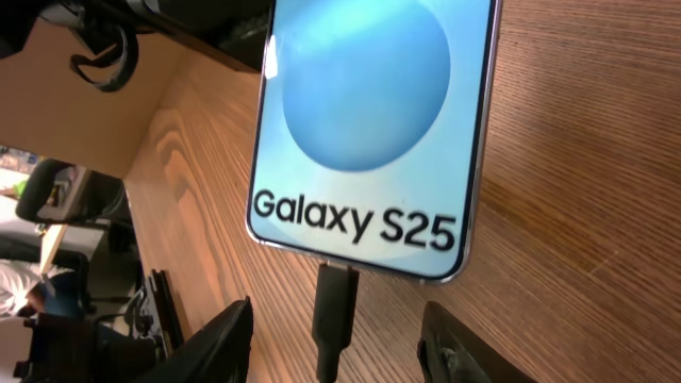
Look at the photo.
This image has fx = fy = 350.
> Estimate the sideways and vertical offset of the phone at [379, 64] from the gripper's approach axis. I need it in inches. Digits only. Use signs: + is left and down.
-0.4, -2.5
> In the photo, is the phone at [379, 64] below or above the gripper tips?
above
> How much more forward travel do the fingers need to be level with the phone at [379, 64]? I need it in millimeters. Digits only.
22
